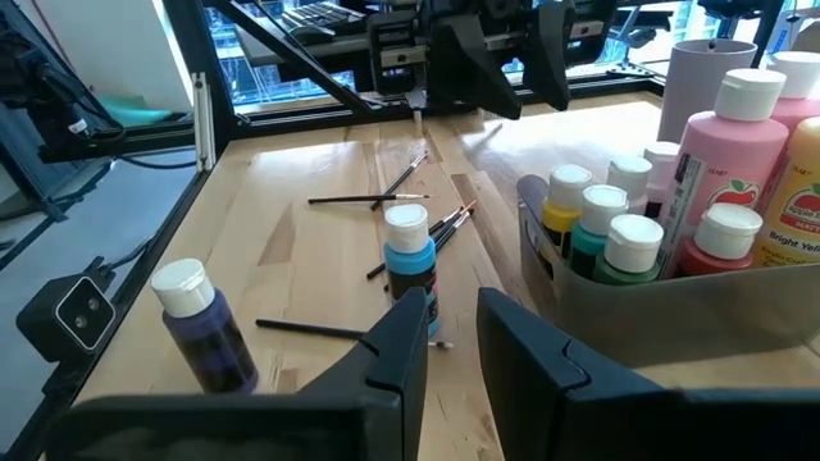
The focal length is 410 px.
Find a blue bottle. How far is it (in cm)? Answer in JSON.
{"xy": [408, 245], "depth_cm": 25.9}
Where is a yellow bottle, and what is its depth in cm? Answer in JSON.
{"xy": [787, 243], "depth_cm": 24.7}
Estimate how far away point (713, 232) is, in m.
0.236
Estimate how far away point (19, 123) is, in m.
2.188
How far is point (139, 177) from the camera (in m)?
2.642
